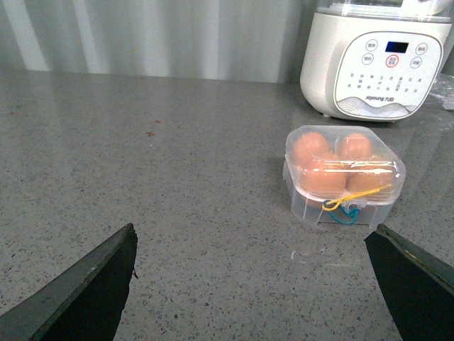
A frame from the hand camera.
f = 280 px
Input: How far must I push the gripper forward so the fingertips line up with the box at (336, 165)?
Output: about 0.150 m
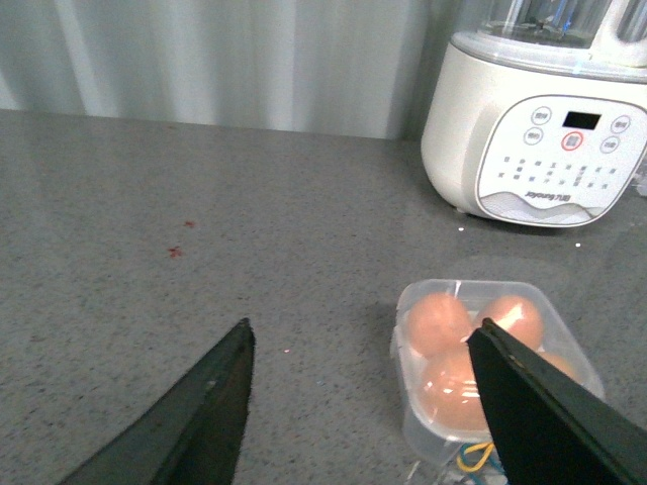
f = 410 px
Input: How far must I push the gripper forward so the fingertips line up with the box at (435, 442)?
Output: about 0.058 m
